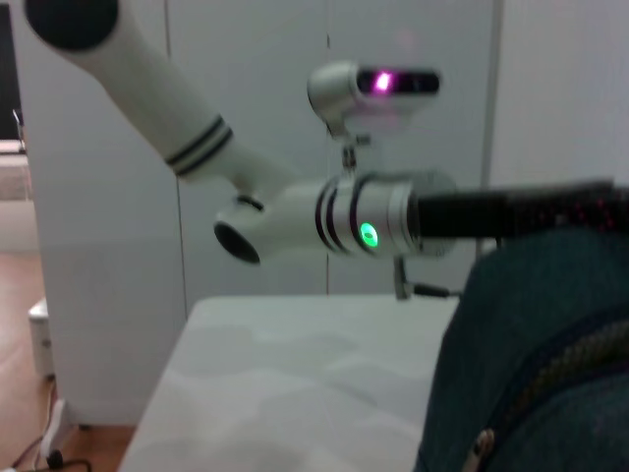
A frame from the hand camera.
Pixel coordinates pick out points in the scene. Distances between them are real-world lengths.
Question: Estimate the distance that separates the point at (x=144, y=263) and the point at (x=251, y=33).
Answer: 0.47 m

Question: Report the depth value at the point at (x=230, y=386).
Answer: 0.54 m

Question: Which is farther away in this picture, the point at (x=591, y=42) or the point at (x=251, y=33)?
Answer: the point at (x=251, y=33)

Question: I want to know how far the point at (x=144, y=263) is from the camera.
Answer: 1.15 m

